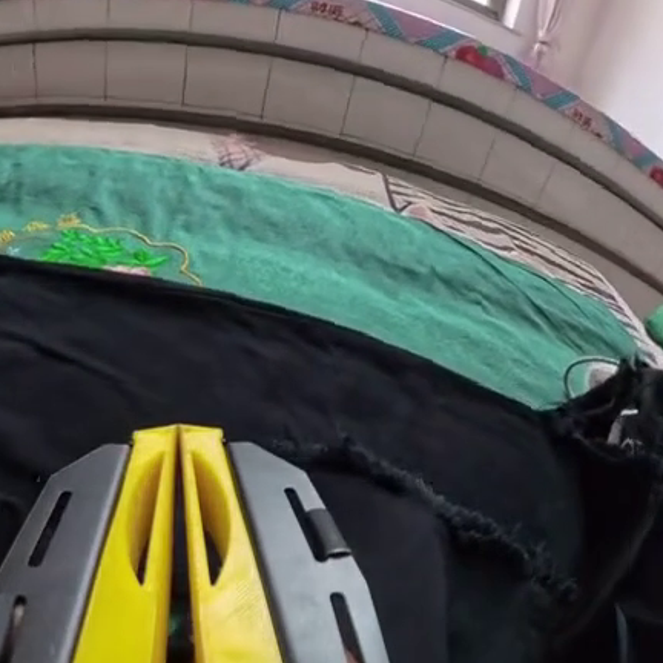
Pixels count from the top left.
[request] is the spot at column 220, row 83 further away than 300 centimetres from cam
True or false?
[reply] False.
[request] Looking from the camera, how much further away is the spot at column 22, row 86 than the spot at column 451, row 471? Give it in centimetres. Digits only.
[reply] 84.9
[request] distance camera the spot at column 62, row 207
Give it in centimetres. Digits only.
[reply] 57.6
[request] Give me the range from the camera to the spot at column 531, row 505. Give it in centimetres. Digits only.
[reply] 41.5
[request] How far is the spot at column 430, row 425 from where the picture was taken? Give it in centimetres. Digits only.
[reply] 43.9
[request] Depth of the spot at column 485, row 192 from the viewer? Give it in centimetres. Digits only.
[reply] 173.2
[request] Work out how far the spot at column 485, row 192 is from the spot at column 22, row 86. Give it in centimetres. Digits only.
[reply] 176.5
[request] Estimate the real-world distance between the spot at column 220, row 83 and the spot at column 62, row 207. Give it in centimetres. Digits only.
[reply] 107.1
